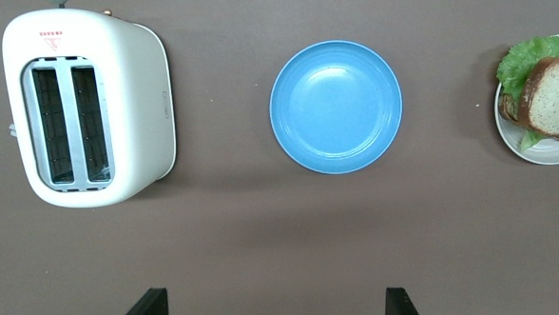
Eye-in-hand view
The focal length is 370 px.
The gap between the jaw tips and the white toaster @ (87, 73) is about thirty-seven centimetres.
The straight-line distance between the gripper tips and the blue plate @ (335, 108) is forty-three centimetres.
